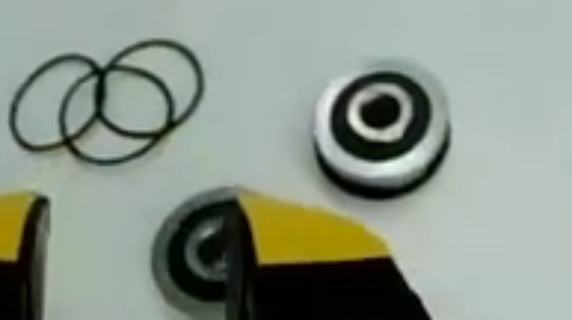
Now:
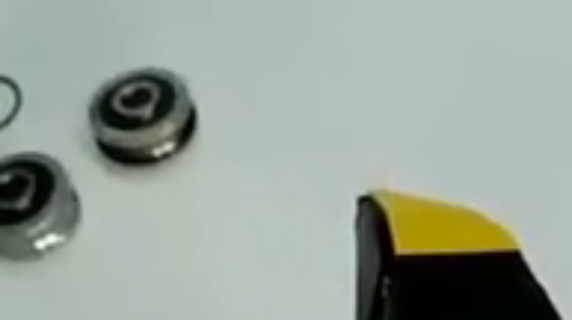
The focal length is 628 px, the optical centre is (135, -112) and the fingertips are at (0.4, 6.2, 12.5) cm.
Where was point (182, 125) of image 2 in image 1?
[437, 149]
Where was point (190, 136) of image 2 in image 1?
[443, 158]
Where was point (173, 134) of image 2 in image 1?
[426, 161]
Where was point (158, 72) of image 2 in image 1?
[402, 68]
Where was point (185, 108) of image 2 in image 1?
[441, 126]
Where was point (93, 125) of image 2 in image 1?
[322, 144]
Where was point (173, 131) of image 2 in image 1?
[427, 157]
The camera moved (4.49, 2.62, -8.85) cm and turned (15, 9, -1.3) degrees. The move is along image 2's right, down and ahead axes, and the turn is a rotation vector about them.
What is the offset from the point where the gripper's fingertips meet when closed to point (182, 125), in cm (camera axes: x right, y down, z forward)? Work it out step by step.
Same point in image 1: (437, 149)
Lens distortion: too large to triangulate
Depth by eye ~ 23.4 cm
Right of the camera ~ 1.8 cm
Down from the camera ~ 9.3 cm
From the fingertips = (right, down, depth) - fingertips = (1.8, 9.3, 23.4) - (0.4, 6.2, 12.5) = (1.4, 3.1, 10.9) cm
Is that point where the fingertips would close? no
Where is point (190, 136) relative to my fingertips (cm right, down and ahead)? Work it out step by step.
Same point in image 1: (443, 158)
Lens distortion: too large to triangulate
Depth by eye ~ 23.9 cm
Right of the camera ~ 2.2 cm
Down from the camera ~ 10.0 cm
From the fingertips = (right, down, depth) - fingertips = (2.2, 10.0, 23.9) - (0.4, 6.2, 12.5) = (1.8, 3.8, 11.4) cm
Is that point where the fingertips would close? no
